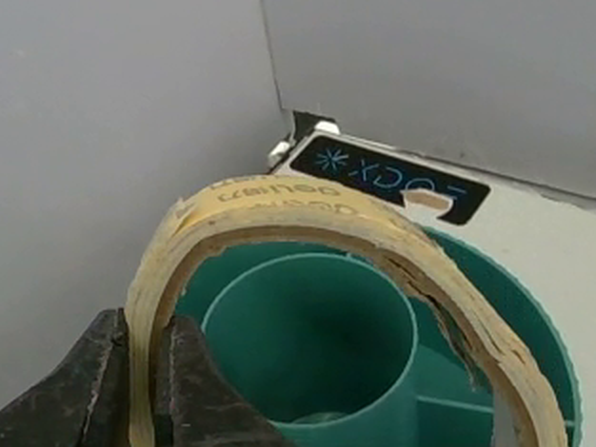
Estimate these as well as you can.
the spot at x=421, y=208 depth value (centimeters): 42
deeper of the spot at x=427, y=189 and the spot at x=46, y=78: spot at x=427, y=189
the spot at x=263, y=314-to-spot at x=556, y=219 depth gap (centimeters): 16
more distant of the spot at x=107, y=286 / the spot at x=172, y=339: spot at x=107, y=286
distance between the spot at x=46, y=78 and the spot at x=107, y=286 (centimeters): 13
